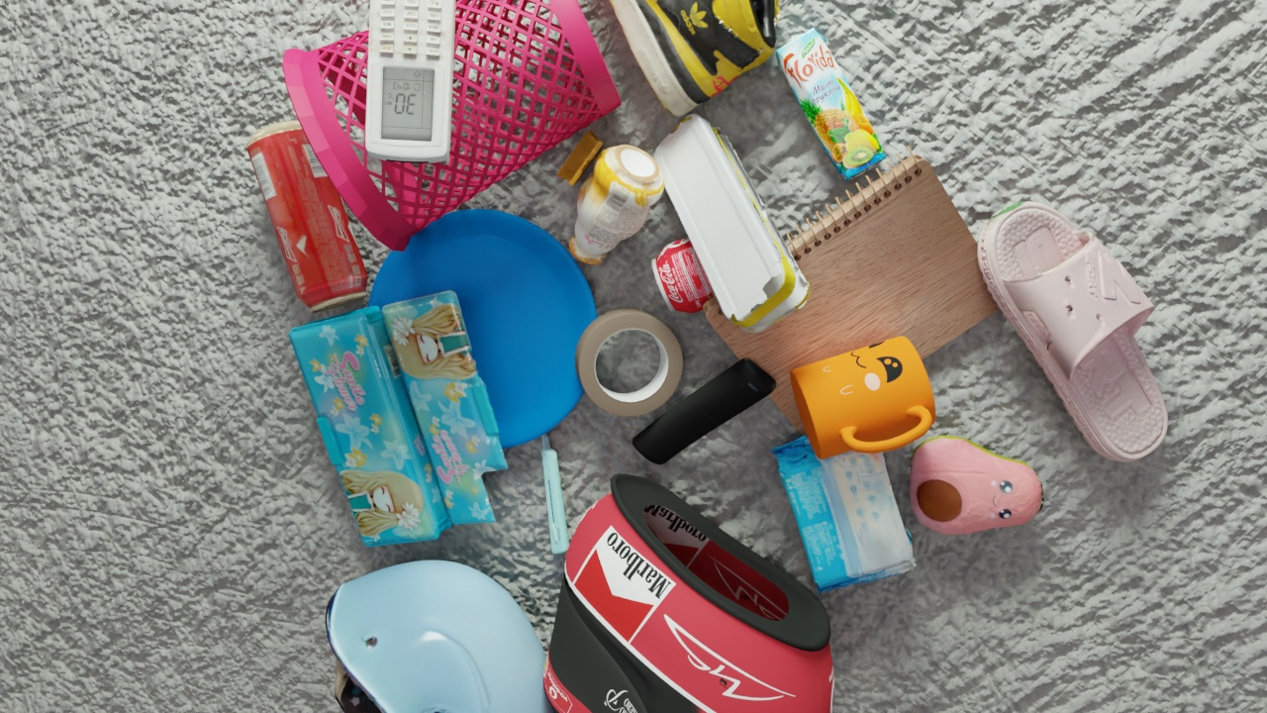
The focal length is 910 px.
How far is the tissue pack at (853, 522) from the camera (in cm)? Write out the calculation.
Edge pixels: (804, 435), (852, 583)
True size across the view: about 13.7 cm
Size in pixels = sqrt((852 - 804)^2 + (583 - 435)^2) = 156 px
Distance from the camera = focal length * true size / size in pixels = 910 * 13.7 / 156 = 79.9 cm
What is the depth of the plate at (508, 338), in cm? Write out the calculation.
Edge pixels: (413, 235), (574, 407)
True size across the view: about 22.1 cm
Size in pixels = sqrt((574 - 413)^2 + (407 - 235)^2) = 236 px
Distance from the camera = focal length * true size / size in pixels = 910 * 22.1 / 236 = 85.2 cm
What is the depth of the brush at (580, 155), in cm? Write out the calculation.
Edge pixels: (596, 136), (565, 180)
True size across the view: about 4.5 cm
Size in pixels = sqrt((596 - 565)^2 + (180 - 136)^2) = 54 px
Distance from the camera = focal length * true size / size in pixels = 910 * 4.5 / 54 = 75.8 cm
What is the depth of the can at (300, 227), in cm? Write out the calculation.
Edge pixels: (275, 123), (338, 304)
True size across the view: about 17.8 cm
Size in pixels = sqrt((338 - 275)^2 + (304 - 123)^2) = 192 px
Distance from the camera = focal length * true size / size in pixels = 910 * 17.8 / 192 = 84.4 cm
